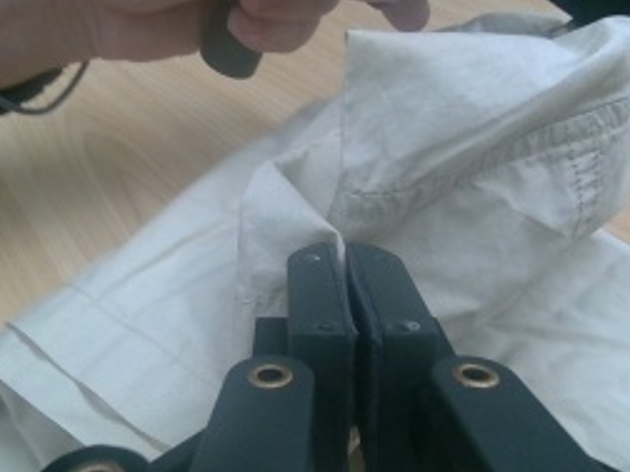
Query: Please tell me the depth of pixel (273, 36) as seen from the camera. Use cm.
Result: 19.8 cm.
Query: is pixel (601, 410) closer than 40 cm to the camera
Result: Yes.
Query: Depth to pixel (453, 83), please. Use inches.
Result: 4.5 in.
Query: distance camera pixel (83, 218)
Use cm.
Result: 22.4 cm.
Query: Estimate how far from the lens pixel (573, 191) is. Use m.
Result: 0.122 m.
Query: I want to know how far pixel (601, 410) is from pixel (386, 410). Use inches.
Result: 4.7 in.
